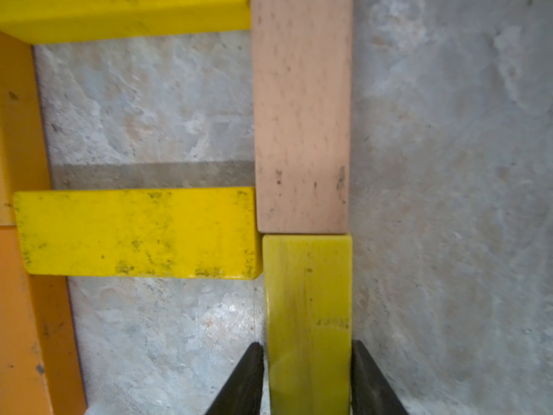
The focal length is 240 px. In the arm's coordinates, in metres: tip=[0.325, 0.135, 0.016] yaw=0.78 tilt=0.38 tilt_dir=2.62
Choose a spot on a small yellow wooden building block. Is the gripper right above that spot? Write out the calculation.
Small yellow wooden building block: at (40, 16)
Going straight down, the gripper lands at: (304, 352)
Error right in the image ≈ -0.085 m
Error up in the image ≈ 0.112 m
Image right, in the arm's axes = (cos(yaw), sin(yaw)) = (cos(0.78), sin(0.78)) = (0.711, 0.703)
Image up, in the arm's axes = (-sin(yaw), cos(yaw)) = (-0.703, 0.711)
Move = error right × image right + error up × image up = -0.085 × (0.711, 0.703) + 0.112 × (-0.703, 0.711) = (-0.139, 0.020) m
New position = tip + move = (0.325, 0.135) + (-0.139, 0.020) = (0.186, 0.155) m
Distance to move = √((-0.139)² + 0.020²) = 0.140 m
Lined up (within 0.02 m)? 0.140 ≥ 0.02, so no
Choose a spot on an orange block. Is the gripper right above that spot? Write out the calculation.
Orange block: at (21, 304)
Going straight down, the gripper lands at: (304, 352)
Error right in the image ≈ -0.113 m
Error up in the image ≈ 0.018 m
Image right, in the arm's axes = (cos(yaw), sin(yaw)) = (cos(0.78), sin(0.78)) = (0.711, 0.703)
Image up, in the arm's axes = (-sin(yaw), cos(yaw)) = (-0.703, 0.711)
Move = error right × image right + error up × image up = -0.113 × (0.711, 0.703) + 0.018 × (-0.703, 0.711) = (-0.093, -0.067) m
New position = tip + move = (0.325, 0.135) + (-0.093, -0.067) = (0.232, 0.068) m
Distance to move = √((-0.093)² + (-0.067)²) = 0.115 m
Lined up (within 0.02 m)? 0.115 ≥ 0.02, so no
